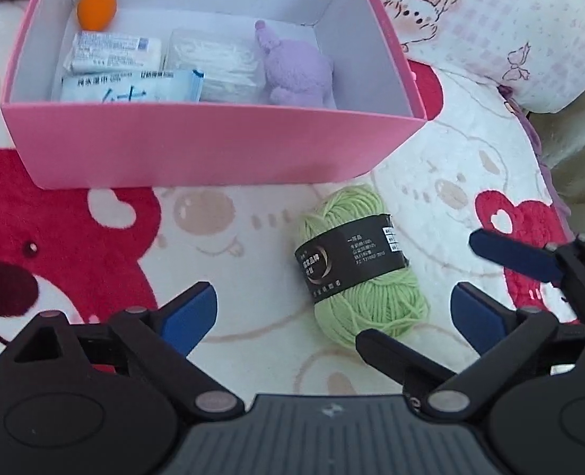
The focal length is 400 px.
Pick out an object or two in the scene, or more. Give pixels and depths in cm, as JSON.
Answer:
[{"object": "pink box", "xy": [199, 154], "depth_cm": 25.9}, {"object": "purple plush", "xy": [297, 72], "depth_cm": 32.7}, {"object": "orange pompom", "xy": [97, 7], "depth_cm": 28.2}, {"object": "green yarn ball", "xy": [361, 268], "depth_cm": 26.4}]

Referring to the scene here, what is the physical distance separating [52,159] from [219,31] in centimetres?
22.9

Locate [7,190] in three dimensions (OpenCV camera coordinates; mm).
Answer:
(-217, -28, 242)

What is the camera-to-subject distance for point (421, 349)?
32.6cm

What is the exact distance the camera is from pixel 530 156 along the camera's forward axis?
49.9 centimetres

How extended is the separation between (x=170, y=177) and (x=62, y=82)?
0.136 metres

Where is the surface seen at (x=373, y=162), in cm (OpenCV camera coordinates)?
(6.8, -6.4, 32.8)

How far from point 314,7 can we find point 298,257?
279 mm

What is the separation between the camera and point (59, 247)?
0.249 meters

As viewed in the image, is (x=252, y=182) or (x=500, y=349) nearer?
(x=500, y=349)

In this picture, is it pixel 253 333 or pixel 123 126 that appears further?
pixel 253 333

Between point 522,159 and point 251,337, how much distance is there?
448 mm

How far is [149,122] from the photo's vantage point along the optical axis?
0.210m

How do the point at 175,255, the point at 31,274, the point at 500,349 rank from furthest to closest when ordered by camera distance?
the point at 175,255
the point at 31,274
the point at 500,349

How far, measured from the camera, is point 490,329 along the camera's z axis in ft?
0.337

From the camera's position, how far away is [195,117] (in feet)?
0.705

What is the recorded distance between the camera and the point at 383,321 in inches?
10.10

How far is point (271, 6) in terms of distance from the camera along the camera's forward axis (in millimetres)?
371
